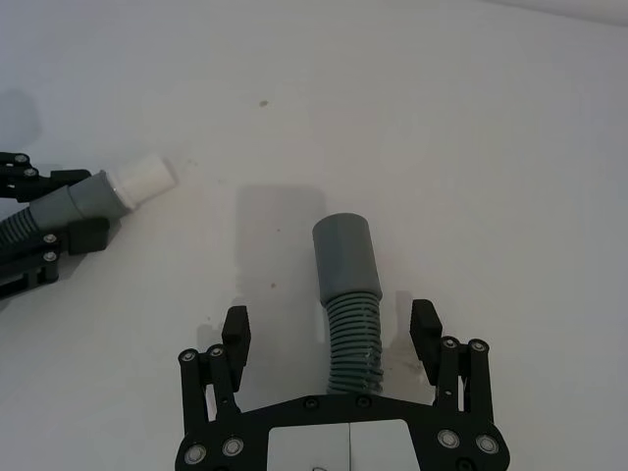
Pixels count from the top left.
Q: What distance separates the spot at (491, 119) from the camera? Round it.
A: 0.24 metres
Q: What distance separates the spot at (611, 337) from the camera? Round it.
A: 0.19 metres
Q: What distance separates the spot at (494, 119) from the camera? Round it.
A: 0.24 metres
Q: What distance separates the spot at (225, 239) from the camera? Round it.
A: 0.21 metres
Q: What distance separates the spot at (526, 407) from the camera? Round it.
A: 0.18 metres
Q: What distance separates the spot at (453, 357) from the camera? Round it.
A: 0.14 metres
